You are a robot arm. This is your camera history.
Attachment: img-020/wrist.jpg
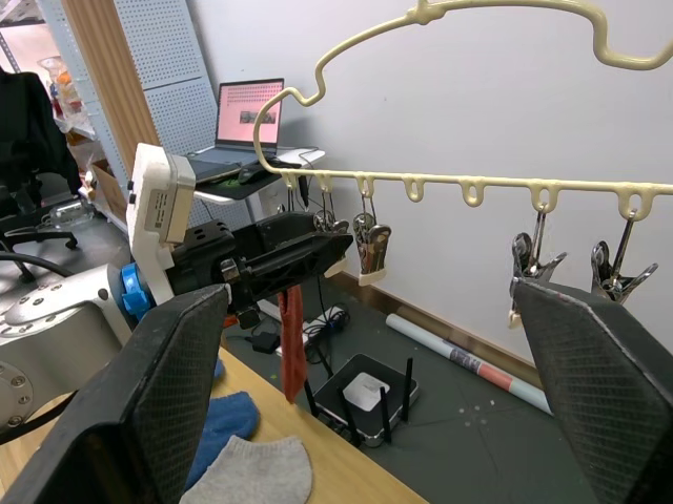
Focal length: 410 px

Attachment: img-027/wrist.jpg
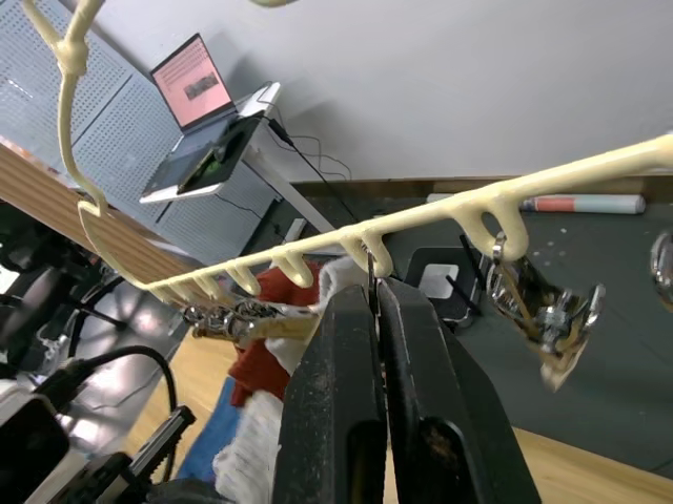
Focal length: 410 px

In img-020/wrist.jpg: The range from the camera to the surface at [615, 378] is 7cm.
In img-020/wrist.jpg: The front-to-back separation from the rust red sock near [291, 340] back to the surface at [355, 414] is 72cm.
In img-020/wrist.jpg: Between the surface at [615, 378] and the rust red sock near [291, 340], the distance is 31cm.
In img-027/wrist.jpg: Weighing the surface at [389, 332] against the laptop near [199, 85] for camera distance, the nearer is the surface at [389, 332].
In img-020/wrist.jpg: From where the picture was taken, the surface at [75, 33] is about 41cm away.
